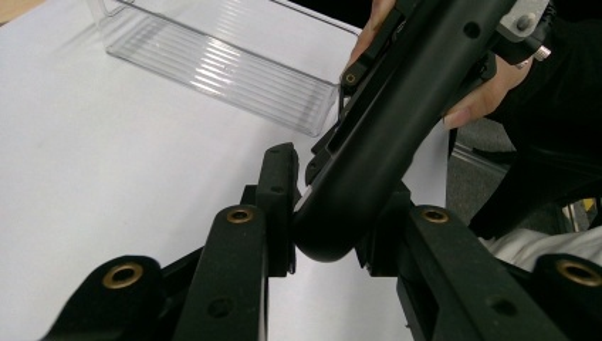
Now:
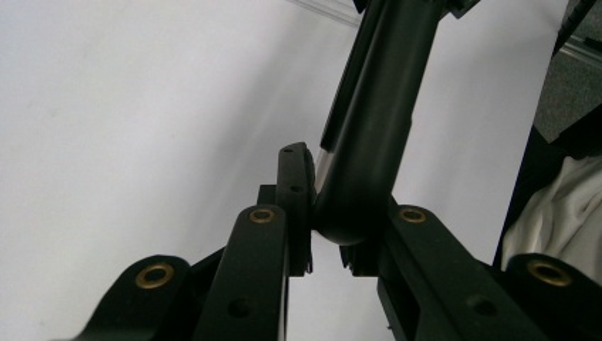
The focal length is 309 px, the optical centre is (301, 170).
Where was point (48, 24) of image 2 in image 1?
[1, 120]
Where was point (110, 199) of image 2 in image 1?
[38, 296]
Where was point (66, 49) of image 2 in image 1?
[16, 141]
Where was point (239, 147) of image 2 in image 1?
[191, 234]
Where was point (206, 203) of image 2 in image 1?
hidden
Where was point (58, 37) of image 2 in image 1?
[10, 131]
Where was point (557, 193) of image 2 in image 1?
hidden
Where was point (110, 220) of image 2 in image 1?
[33, 322]
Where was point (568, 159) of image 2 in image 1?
[480, 239]
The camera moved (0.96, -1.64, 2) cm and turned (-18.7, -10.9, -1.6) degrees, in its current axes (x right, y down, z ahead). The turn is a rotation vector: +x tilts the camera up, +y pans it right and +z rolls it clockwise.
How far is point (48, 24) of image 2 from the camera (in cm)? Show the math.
Match in image 1: (1, 120)
Lens distortion: small
With the camera's turn undone = (1, 120) rotated by (18.7, 10.9, 1.6) degrees = (77, 16)
Parallax in x = 77 - 48 = 29 px
Pixels from centre = 77 - 301 = -224 px
Depth = (focal length * move right - pixels from centre * move ahead) / parallax = (309 * 0.96 - (-224) * 2) / 29 = (296.64 - (-448)) / 29 = 744.64 / 29 = 25.7 cm
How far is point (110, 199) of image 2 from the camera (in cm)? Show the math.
Match in image 1: (38, 296)
Lens distortion: small
With the camera's turn undone = (38, 296) rotated by (18.7, 10.9, 1.6) degrees = (137, 175)
Parallax in x = 137 - 110 = 27 px
Pixels from centre = 137 - 301 = -164 px
Depth = (focal length * move right - pixels from centre * move ahead) / parallax = (309 * 0.96 - (-164) * 2) / 27 = (296.64 - (-328)) / 27 = 624.64 / 27 = 23.1 cm
